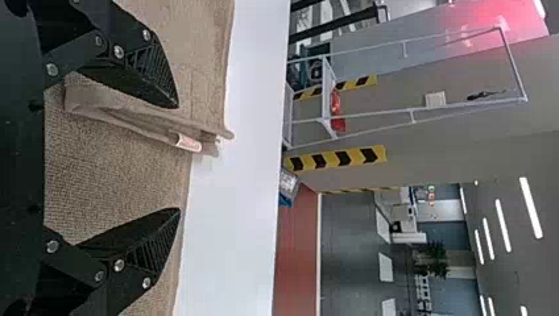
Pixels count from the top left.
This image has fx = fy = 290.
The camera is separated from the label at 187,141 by 0.26 metres.
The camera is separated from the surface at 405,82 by 2.11 metres.
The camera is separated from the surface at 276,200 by 0.44 metres.
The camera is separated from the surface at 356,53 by 2.39 metres.
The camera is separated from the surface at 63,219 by 0.18 metres.
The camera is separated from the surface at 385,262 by 6.59 metres.
